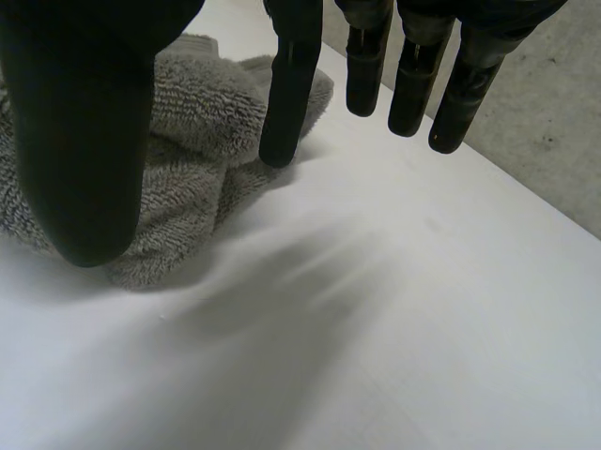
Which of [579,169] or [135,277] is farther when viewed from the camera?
[579,169]

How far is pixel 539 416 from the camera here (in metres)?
0.28

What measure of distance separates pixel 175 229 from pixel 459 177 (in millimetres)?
414

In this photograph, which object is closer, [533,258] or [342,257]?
[342,257]

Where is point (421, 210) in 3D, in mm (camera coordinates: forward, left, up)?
(397, -133, 12)

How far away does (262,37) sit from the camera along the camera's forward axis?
63.0 cm

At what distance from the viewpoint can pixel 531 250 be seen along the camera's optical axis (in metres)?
0.44

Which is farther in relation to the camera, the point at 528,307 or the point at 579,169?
the point at 579,169

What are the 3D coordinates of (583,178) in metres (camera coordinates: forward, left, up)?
(0.562, -0.439, 0.067)

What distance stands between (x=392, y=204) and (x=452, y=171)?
178mm

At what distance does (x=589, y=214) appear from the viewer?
1.867 ft

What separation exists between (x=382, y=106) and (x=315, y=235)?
0.36 metres

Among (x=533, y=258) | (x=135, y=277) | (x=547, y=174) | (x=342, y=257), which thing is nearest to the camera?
(x=135, y=277)

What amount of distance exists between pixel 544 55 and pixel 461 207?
31.5cm

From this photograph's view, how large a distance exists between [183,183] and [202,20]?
1.581ft

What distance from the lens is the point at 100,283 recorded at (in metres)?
0.23

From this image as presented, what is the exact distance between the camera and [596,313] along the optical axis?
15.70 inches

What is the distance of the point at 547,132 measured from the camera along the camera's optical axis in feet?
1.89

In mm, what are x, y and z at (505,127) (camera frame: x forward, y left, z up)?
(611, -347, 158)

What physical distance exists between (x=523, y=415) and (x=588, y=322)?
0.563 feet

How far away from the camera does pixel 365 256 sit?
0.32 metres

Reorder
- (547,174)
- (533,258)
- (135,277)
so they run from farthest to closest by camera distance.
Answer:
(547,174), (533,258), (135,277)

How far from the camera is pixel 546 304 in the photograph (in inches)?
14.65
